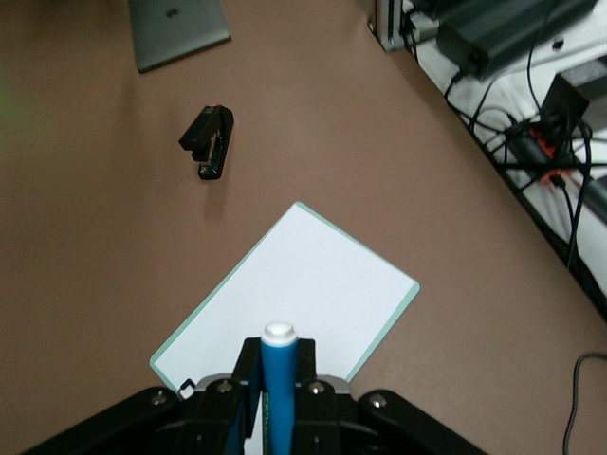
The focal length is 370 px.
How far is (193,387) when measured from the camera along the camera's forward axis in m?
0.463

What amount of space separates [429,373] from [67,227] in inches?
24.12

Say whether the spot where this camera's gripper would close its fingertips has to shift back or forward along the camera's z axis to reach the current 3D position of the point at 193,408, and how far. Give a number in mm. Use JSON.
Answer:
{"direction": "back", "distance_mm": 49}

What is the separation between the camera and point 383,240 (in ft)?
1.688

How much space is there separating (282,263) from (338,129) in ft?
0.832

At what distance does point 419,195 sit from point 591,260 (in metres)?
0.228

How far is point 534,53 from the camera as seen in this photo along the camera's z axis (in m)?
0.622

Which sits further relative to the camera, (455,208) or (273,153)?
(273,153)

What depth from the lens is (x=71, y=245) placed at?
0.607 m

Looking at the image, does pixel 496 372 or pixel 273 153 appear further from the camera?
pixel 273 153

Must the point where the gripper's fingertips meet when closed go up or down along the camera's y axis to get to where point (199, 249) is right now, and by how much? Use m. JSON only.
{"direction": "up", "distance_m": 0.028}

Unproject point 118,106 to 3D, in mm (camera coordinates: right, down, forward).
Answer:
(-385, -252, 748)

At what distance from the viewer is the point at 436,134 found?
0.580 metres

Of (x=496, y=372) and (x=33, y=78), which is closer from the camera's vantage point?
(x=496, y=372)

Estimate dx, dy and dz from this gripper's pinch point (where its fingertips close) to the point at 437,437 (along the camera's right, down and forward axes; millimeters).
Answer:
(45, -5, -69)

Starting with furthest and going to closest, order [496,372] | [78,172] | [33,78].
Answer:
[33,78], [78,172], [496,372]

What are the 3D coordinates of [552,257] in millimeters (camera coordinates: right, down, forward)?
(315, 36, 465)

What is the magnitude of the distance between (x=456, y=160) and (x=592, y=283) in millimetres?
236

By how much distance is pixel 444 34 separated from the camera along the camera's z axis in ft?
2.075

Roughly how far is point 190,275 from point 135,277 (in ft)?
0.298

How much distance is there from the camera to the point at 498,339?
0.432m

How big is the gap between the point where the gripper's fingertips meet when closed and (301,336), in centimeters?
31.9

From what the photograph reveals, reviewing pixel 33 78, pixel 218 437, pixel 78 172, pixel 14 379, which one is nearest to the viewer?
pixel 218 437

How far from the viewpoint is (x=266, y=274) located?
52.1 centimetres

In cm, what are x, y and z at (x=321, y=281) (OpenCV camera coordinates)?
(2.1, 7.1, 50.2)

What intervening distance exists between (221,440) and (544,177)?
559 millimetres

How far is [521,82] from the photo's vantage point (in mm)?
599
